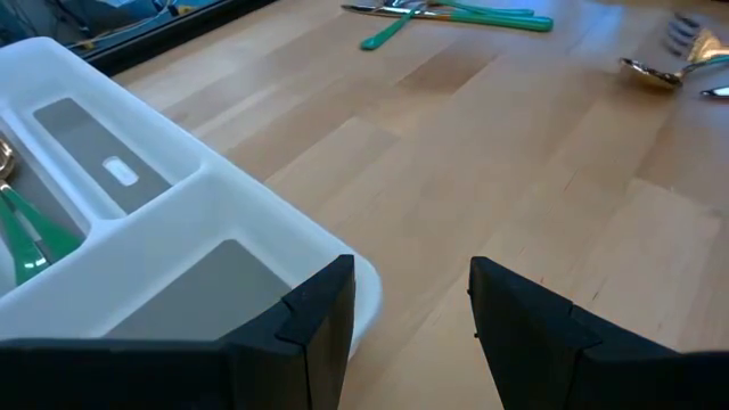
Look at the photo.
(1) The spot at pixel (5, 218) or the spot at pixel (648, 33): which one is nearer the camera?
Solution: The spot at pixel (5, 218)
(2) Which one's further back, the spot at pixel (124, 46) or the spot at pixel (88, 292)?
Solution: The spot at pixel (124, 46)
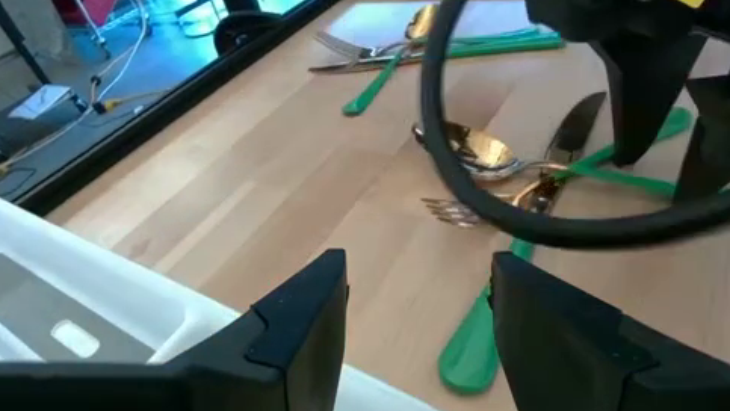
(3) The spot at pixel (478, 231) or the spot at pixel (126, 94): which one is nearer the camera?
Solution: The spot at pixel (478, 231)
(4) Which one's further back, the spot at pixel (626, 343) or the spot at pixel (24, 21)?
Solution: The spot at pixel (24, 21)
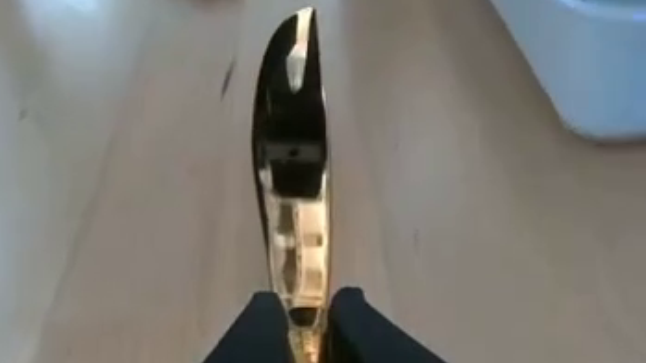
(5) The spot at pixel (376, 89) or the spot at pixel (628, 65): which one is nearer the camera?
Solution: The spot at pixel (628, 65)
(6) Which one's further back, the spot at pixel (210, 171) or the spot at pixel (237, 67)?
Solution: The spot at pixel (237, 67)
